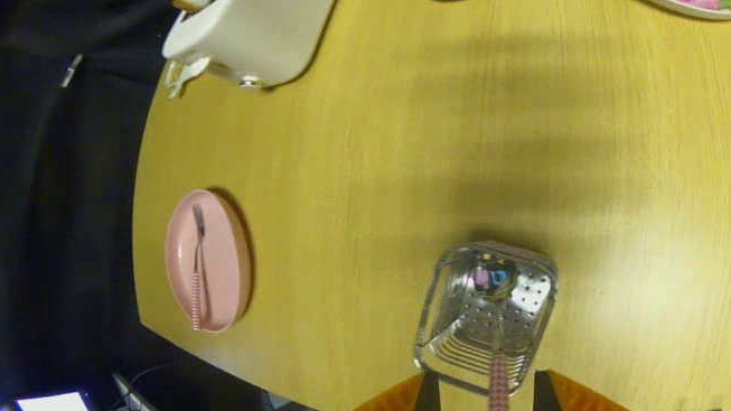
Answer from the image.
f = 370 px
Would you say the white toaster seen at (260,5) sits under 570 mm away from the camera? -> Yes
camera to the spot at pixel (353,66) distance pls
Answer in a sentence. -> The distance between the lens and the spot at pixel (353,66) is 413 mm.
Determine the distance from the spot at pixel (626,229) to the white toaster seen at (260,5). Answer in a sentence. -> The 3D distance between the spot at pixel (626,229) and the white toaster seen at (260,5) comes to 449 mm.
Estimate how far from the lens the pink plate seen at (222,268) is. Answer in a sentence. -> The pink plate seen at (222,268) is at a depth of 501 mm.
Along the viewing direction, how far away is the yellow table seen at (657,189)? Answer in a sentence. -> The distance from the camera to the yellow table seen at (657,189) is 221 mm.
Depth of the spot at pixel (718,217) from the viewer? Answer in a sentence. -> The spot at pixel (718,217) is at a depth of 187 mm.
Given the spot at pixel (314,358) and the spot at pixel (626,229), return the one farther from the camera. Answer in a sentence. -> Measured from the camera, the farther of the spot at pixel (314,358) and the spot at pixel (626,229) is the spot at pixel (314,358).
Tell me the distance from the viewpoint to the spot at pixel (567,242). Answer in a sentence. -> The estimated depth of the spot at pixel (567,242) from the camera is 261 mm.
